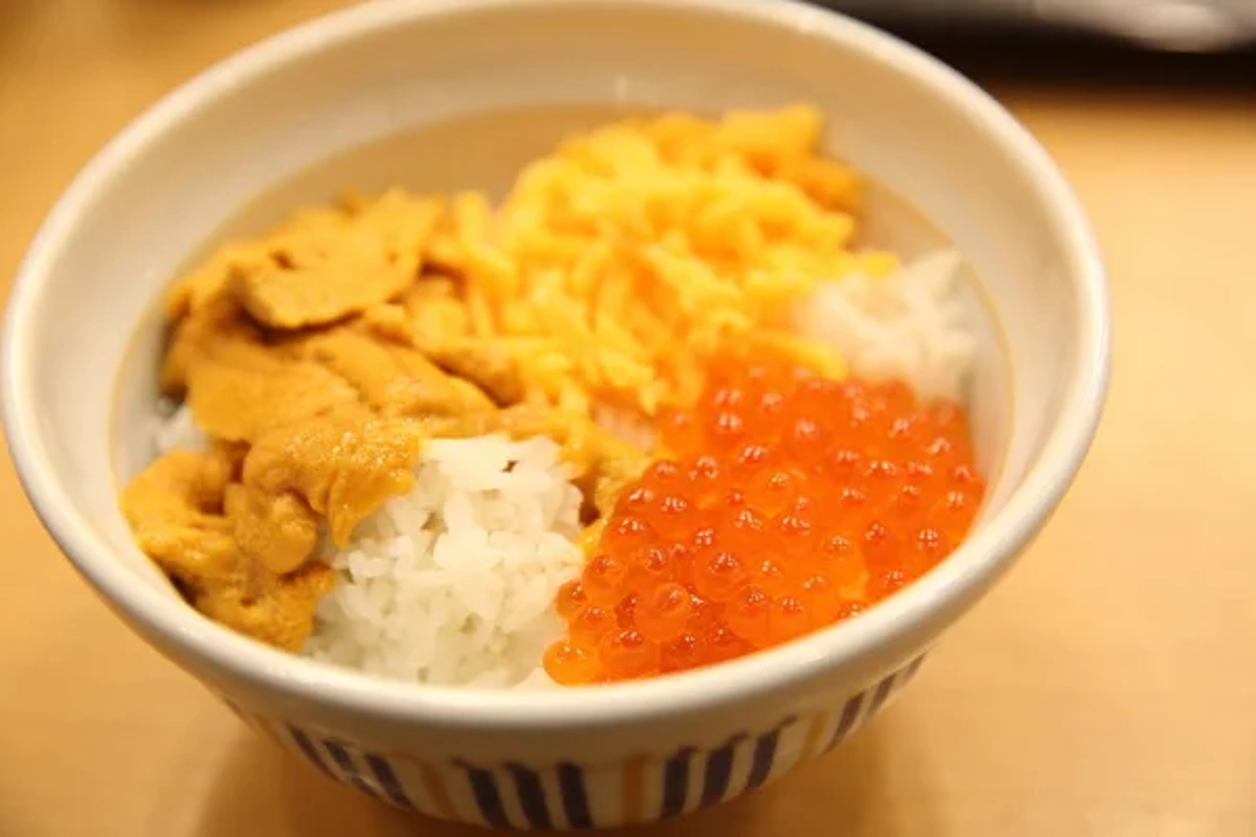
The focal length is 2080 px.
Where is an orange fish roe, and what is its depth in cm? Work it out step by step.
Position in the image: (767, 524)
Edge pixels: (545, 658), (963, 415)
Apparent span = sqrt((963 - 545)**2 + (658 - 415)**2) = 484 px
Actual span ~ 6.0 cm
Distance from the camera = focal length * actual span / apparent span = 2080 * 6.0 / 484 = 25.8 cm
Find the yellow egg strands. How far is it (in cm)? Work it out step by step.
Position in the image: (656, 254)
Edge pixels: (467, 304), (857, 199)
Apparent span = sqrt((857 - 467)**2 + (304 - 199)**2) = 404 px
Actual span ~ 5.7 cm
Distance from the camera = focal length * actual span / apparent span = 2080 * 5.7 / 404 = 29.3 cm
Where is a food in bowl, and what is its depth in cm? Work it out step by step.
Position in the image: (562, 415)
Edge pixels: (135, 478), (970, 358)
Apparent span = sqrt((970 - 135)**2 + (478 - 358)**2) = 844 px
Actual span ~ 11.0 cm
Distance from the camera = focal length * actual span / apparent span = 2080 * 11.0 / 844 = 27.1 cm
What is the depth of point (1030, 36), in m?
0.381
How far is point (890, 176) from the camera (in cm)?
29.6
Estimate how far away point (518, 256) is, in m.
0.298
